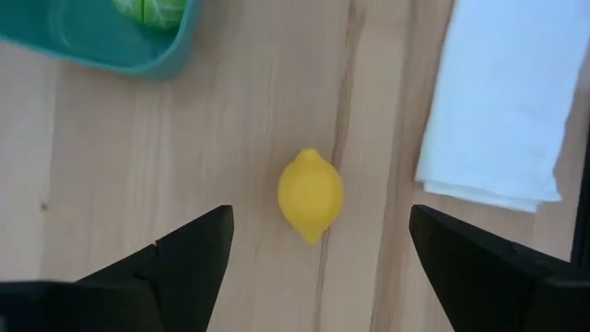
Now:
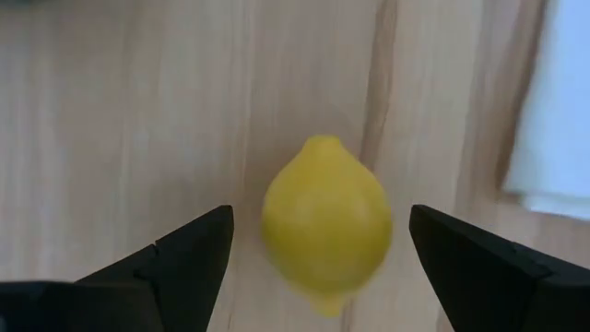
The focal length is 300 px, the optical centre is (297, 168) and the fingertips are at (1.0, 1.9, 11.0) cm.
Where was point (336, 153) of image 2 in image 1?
[315, 159]
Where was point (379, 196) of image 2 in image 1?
[339, 184]
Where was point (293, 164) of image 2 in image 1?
[292, 165]
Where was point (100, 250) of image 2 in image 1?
[192, 211]
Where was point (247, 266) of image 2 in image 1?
[267, 219]
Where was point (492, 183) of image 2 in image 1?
[409, 176]
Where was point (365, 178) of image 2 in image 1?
[332, 174]
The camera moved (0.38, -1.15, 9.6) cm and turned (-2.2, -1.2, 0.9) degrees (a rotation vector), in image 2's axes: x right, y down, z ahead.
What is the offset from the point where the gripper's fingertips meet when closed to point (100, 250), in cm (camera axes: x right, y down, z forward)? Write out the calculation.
In image 1: (192, 211)
Lens distortion: small
Without the rotation = (192, 211) rotated by (2.2, 1.2, -0.9) degrees = (200, 201)
Shift in x = 200 - 100 = 100 px
Pixels from centre = 200 - 297 = -97 px
Depth = (focal length * move right - pixels from centre * move ahead) / shift = (300 * 0.38 - (-97) * 9.6) / 100 = (114 - (-931.2)) / 100 = 1045.2 / 100 = 10.5 cm
Right of the camera = (x - centre x) * depth / focal length = (100 - 297) * 10.5 / 300 = -6.9 cm
Down from the camera = (y - centre y) * depth / focal length = (250 - 168) * 10.5 / 300 = 2.9 cm
Offset = (right, down, depth) - fingertips = (-6.9, 2.9, 10.5) - (1.0, 1.9, 11.0) = (-7.9, 1.0, -0.5) cm
Is that point where the fingertips would close? no
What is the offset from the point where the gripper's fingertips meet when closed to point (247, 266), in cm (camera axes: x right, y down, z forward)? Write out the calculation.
In image 1: (267, 219)
Lens distortion: small
Without the rotation = (267, 219) rotated by (2.2, 1.2, -0.9) degrees = (274, 208)
Shift in y = 208 - 266 = -58 px
Pixels from centre = 208 - 168 = 40 px
Depth = (focal length * move down - pixels from centre * move ahead) / shift = (300 * (-1.15) - 40 * 9.6) / (-58) = (-345 - 384) / (-58) = -729 / (-58) = 12.6 cm
Right of the camera = (x - centre x) * depth / focal length = (247 - 297) * 12.6 / 300 = -2.1 cm
Down from the camera = (y - centre y) * depth / focal length = (266 - 168) * 12.6 / 300 = 4.1 cm
Offset = (right, down, depth) - fingertips = (-2.1, 4.1, 12.6) - (1.0, 1.9, 11.0) = (-3.1, 2.2, 1.6) cm
Is that point where the fingertips would close? no
